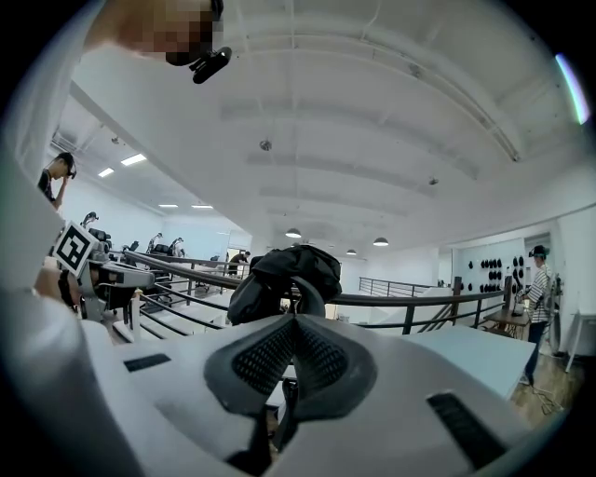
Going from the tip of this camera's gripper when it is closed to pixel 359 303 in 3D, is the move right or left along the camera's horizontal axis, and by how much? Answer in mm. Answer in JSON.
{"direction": "right", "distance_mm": 465}

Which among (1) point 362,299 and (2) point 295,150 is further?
(2) point 295,150

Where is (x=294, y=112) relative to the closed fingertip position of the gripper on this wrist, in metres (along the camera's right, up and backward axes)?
(-0.038, 2.225, -1.757)

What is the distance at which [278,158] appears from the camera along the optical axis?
3.090 m

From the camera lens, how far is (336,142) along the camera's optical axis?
2.411 meters

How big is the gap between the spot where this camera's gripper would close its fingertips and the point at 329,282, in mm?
264

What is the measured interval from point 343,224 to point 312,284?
5813 mm

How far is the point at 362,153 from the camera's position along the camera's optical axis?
2.560 m

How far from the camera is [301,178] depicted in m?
3.652

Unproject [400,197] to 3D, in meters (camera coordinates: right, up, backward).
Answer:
(3.127, 1.324, -3.589)

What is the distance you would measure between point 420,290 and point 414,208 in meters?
2.685

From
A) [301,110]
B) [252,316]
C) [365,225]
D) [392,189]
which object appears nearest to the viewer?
[252,316]

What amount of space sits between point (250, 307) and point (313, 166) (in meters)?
3.587

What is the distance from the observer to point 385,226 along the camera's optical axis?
5.361 metres

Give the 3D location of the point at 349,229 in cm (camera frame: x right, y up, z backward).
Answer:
(236.6, 54.6, -612.3)

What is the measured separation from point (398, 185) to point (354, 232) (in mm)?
3267

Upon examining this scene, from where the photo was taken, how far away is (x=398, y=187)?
10.633 ft

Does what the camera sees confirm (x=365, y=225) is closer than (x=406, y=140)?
No

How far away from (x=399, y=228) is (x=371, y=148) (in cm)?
413.0

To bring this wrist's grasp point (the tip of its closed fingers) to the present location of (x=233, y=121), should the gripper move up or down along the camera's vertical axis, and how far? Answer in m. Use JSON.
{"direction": "up", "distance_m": 2.304}

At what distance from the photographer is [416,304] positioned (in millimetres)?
915

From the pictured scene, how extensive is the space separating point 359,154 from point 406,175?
139.9cm

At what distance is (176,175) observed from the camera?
1568mm

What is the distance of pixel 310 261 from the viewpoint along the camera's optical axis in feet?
1.221

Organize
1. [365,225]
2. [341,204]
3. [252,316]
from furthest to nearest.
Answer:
[365,225]
[341,204]
[252,316]

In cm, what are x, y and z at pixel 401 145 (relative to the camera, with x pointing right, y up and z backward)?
(204.9, 188.5, -206.3)
